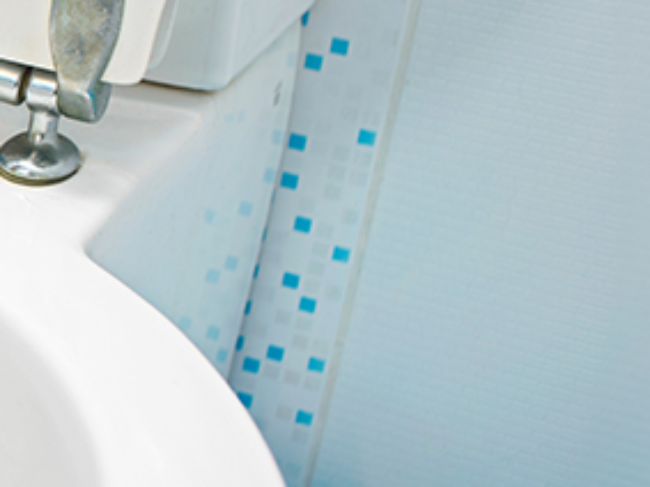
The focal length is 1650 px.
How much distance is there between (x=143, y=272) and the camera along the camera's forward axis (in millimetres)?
732

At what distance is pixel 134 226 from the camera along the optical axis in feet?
2.26

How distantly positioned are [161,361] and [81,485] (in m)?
0.06

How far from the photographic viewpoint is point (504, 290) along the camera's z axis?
96cm

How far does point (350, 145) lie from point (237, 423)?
0.45 metres

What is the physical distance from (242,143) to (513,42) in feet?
0.51

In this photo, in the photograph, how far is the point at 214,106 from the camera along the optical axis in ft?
2.52

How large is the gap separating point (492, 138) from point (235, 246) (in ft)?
0.50

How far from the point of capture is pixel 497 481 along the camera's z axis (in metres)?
1.03

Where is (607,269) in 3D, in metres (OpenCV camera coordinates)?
(0.15, 0.01, 0.91)

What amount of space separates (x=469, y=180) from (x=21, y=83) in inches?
13.1

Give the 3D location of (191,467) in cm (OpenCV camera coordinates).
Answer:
(-4, 7, 48)

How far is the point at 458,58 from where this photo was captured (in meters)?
0.89

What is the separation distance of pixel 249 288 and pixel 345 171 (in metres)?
0.10

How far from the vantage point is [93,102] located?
26.2 inches

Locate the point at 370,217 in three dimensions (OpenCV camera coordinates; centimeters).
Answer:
(2, -2, 96)

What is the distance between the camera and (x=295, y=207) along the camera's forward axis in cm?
97

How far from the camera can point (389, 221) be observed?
963 millimetres
